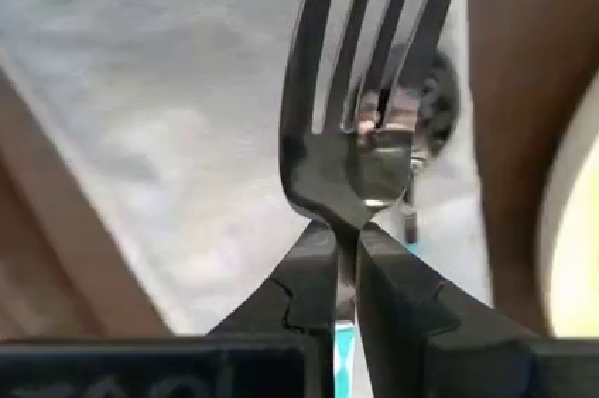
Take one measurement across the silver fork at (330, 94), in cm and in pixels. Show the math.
True size ≈ 3.2 cm
Edge pixels: (284, 83), (416, 116)
Apparent size = √((416 - 284)² + (116 - 83)²) = 136 px
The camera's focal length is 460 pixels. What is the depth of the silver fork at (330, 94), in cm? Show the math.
Distance from the camera = focal length × true size / apparent size = 460 × 3.2 / 136 = 10.8 cm
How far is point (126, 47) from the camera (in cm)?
11.5
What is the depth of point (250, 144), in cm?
13.5
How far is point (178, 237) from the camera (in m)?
0.148
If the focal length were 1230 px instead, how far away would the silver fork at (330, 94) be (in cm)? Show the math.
Distance from the camera = focal length × true size / apparent size = 1230 × 3.2 / 136 = 28.9 cm
